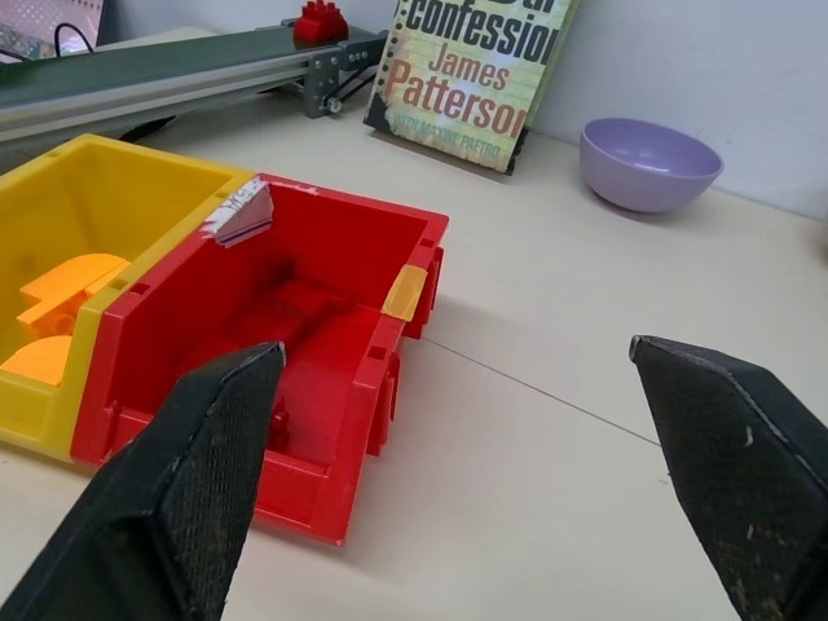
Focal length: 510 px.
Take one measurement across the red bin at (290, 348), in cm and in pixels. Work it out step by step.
Actual size ~ 12.4 cm
Edges: (123, 293), (397, 383)
Size in pixels = sqrt((397 - 123)**2 + (383 - 293)**2) = 288 px
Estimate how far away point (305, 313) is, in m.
0.309
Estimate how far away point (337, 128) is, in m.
0.561
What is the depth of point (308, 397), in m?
0.276
